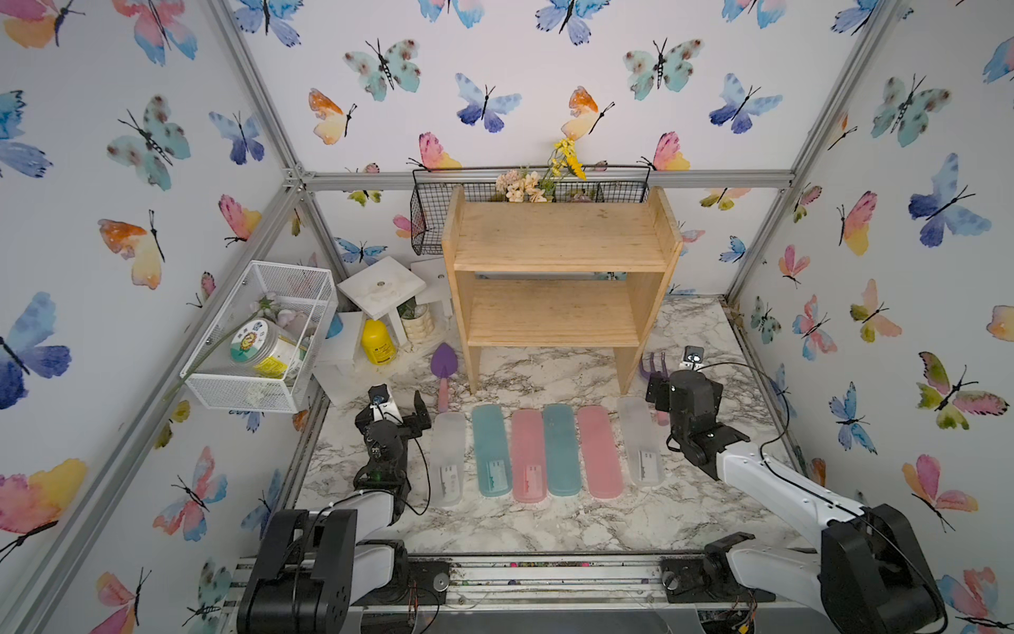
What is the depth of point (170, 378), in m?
0.582
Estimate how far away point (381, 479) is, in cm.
69.9
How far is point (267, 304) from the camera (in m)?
0.764
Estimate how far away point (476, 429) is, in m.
0.964
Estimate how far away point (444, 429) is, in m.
0.971
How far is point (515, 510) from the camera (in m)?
0.844
